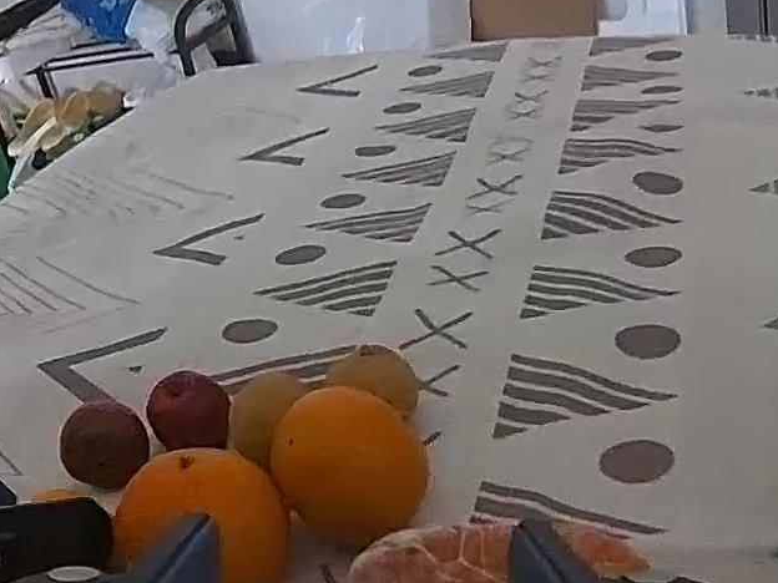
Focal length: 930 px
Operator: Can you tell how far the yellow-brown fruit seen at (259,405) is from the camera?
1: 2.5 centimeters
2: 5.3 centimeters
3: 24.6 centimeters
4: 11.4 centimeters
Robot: 3
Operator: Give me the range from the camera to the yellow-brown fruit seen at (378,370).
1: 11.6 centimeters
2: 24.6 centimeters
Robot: 2
